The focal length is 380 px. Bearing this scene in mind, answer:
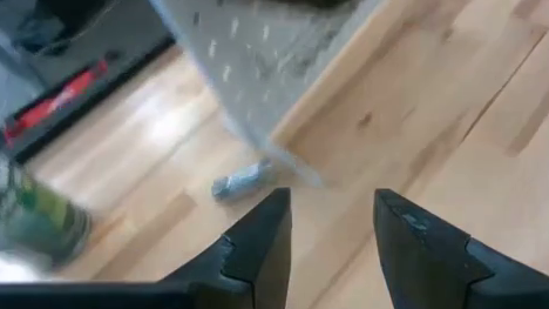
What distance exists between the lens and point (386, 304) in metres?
0.275

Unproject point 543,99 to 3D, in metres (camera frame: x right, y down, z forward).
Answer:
(0.244, -0.050, 0.325)

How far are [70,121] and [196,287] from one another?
19.33 inches

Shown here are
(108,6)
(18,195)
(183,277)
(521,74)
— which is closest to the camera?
(183,277)

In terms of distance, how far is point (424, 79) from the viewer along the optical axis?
0.370 meters

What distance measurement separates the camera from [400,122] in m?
0.351

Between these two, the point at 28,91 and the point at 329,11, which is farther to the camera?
the point at 28,91

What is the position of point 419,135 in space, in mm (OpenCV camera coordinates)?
(133, -17, 339)

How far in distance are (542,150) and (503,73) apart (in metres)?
0.090

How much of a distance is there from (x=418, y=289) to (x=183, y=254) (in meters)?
0.289

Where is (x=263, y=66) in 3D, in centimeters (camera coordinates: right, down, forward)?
(-0.9, -7.6, 32.4)

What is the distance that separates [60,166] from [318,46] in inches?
12.22

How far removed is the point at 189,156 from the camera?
0.394m

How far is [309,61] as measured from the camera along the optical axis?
0.370 metres

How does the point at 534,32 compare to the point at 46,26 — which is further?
the point at 46,26

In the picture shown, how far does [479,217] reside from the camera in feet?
0.945

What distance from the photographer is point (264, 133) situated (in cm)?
36.1

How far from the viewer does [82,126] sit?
460 mm

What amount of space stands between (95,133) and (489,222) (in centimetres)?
41.3

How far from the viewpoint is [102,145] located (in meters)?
0.435

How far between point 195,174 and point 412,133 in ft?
0.694

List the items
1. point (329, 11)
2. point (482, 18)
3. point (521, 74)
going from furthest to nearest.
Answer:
point (482, 18) → point (521, 74) → point (329, 11)
